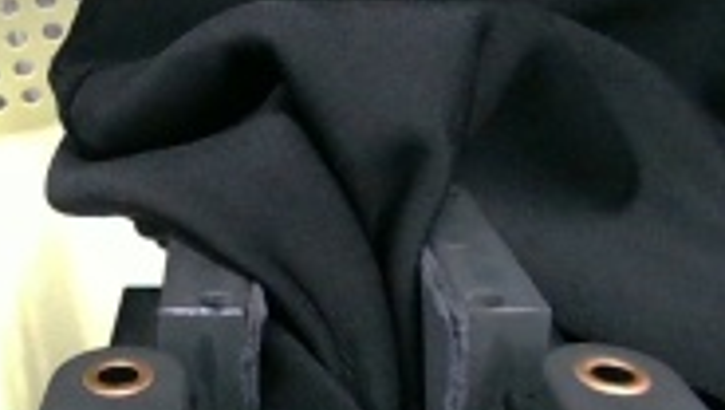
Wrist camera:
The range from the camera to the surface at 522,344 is 3.2 inches.
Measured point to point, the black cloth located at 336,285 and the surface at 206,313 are 0.6 inches apart.
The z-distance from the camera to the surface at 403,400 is 3.7 inches.
